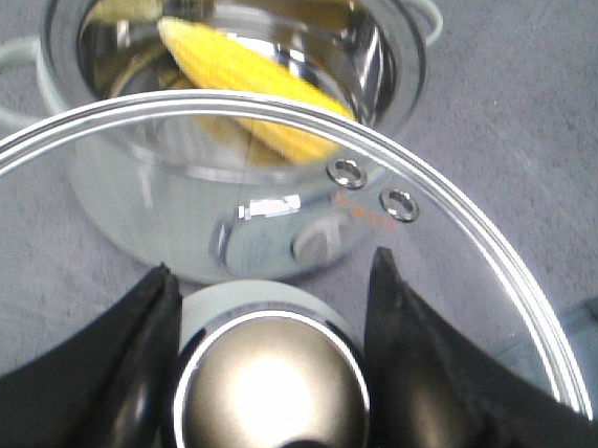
Query: Which is the far one, the spot at pixel (596,438) or the spot at pixel (571,0)?
Result: the spot at pixel (571,0)
Query: Going by depth from the camera, is the spot at pixel (107,374) the nearer one relative to the spot at pixel (126,222)?
Result: yes
Query: Work out which of the spot at pixel (132,239) and the spot at pixel (500,318) is closer to the camera.
Result: the spot at pixel (132,239)
Query: Where along the depth axis is the spot at pixel (327,126), counting from the camera?
Result: 7 inches
Query: Find the distance between the spot at pixel (327,126) and the spot at pixel (107,374).
Result: 5 inches
